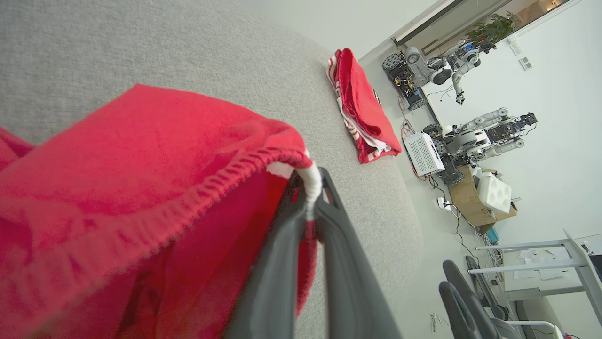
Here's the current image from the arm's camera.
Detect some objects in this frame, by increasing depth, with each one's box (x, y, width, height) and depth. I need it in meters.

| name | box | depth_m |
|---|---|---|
| white perforated box | [404, 132, 40, 44] | 1.804 |
| white power strip | [437, 197, 15, 15] | 2.032 |
| wheeled robot | [423, 108, 114, 77] | 2.205 |
| white perforated box | [477, 172, 34, 42] | 2.218 |
| cardboard box | [449, 166, 68, 68] | 2.243 |
| wheeled robot | [382, 39, 114, 71] | 2.488 |
| green potted plant | [467, 12, 53, 31] | 3.190 |

